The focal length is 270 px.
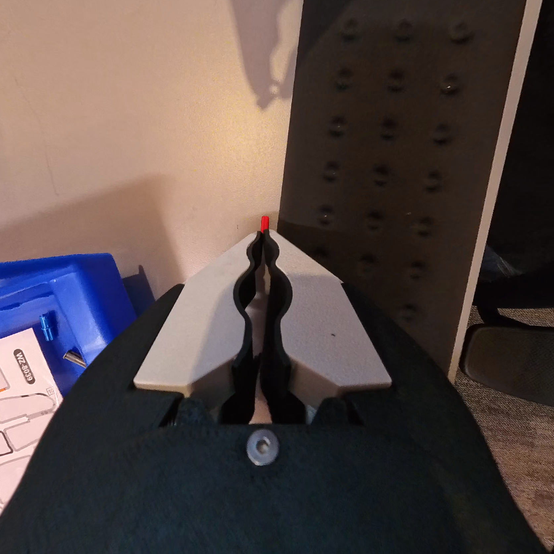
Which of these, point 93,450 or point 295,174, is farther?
point 295,174

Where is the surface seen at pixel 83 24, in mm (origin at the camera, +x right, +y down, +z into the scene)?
(-104, -135, 129)

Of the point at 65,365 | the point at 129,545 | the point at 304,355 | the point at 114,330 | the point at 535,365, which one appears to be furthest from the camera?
the point at 535,365

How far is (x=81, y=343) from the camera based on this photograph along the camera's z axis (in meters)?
0.108

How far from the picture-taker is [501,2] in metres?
0.115

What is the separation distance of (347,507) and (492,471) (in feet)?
0.098

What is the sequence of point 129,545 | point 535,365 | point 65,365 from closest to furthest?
point 129,545 < point 65,365 < point 535,365

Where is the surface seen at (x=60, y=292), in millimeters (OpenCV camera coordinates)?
(-87, 6, 104)

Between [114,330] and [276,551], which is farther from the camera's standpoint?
[114,330]

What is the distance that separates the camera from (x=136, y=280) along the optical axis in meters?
0.156

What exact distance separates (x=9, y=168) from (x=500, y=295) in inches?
23.04

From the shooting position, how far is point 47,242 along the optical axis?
0.149 meters

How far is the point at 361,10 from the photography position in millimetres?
119

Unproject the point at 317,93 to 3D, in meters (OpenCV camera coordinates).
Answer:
(0.019, -0.091, 0.127)

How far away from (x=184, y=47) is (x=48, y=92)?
0.079 meters

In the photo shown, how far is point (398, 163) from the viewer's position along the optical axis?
5.09 inches

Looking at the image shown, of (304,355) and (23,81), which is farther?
(23,81)

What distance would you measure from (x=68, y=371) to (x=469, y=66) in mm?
267

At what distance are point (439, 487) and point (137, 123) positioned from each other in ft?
0.604

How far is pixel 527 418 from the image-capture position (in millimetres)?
1076

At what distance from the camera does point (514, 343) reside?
32.4cm

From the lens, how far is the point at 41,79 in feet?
0.436

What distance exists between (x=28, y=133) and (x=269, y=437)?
0.196 meters
